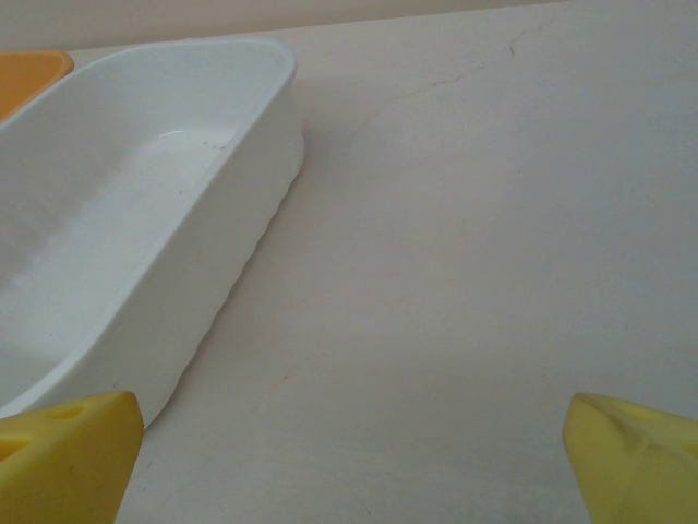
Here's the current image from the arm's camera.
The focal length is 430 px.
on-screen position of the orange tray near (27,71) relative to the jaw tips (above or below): above
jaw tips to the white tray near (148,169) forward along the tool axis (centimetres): 22
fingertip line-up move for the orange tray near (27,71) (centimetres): left 25, then up 6
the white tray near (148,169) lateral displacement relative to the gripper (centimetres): left 14
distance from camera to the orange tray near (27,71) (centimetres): 32
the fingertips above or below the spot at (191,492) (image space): above
